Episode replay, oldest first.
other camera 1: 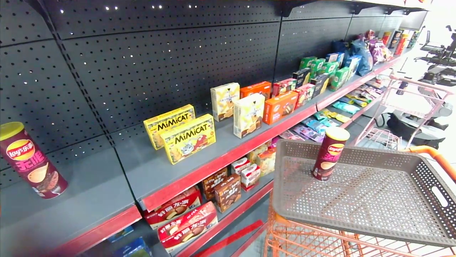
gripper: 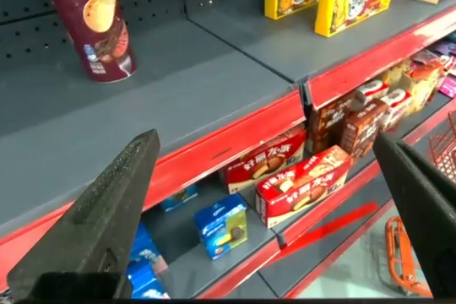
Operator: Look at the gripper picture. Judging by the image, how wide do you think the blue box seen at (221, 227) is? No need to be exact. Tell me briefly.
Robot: The blue box seen at (221, 227) has a width of 10 cm.
